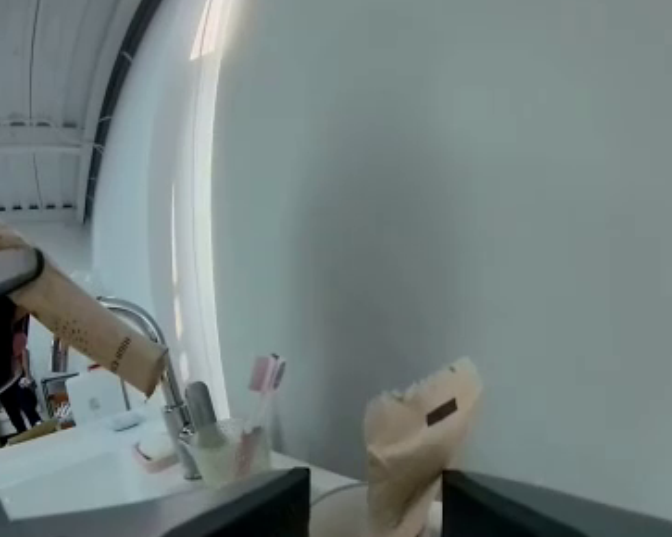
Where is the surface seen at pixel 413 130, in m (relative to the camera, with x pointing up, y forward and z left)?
(0.194, 0.372, -0.102)

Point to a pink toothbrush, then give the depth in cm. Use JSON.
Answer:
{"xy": [261, 380], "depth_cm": 23.5}

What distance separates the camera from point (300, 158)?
1.676ft

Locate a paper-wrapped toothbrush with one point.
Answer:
(415, 450)

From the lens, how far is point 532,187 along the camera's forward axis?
0.891 ft

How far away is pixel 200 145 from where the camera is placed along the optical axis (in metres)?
0.72

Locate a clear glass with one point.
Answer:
(223, 450)

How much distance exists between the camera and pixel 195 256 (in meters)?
0.67

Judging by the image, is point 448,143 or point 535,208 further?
point 448,143

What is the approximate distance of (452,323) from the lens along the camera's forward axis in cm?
32.0

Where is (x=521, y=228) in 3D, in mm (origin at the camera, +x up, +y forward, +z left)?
(52, 278, -204)

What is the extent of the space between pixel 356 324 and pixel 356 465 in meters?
0.24

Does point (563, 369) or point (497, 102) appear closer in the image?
point (563, 369)

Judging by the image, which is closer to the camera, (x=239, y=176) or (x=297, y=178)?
(x=297, y=178)

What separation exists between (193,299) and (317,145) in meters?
0.45

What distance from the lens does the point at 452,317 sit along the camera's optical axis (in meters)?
0.32

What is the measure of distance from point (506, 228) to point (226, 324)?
1.941 ft

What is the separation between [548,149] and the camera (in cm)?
26.1

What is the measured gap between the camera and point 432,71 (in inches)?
14.11

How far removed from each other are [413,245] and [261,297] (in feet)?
1.08
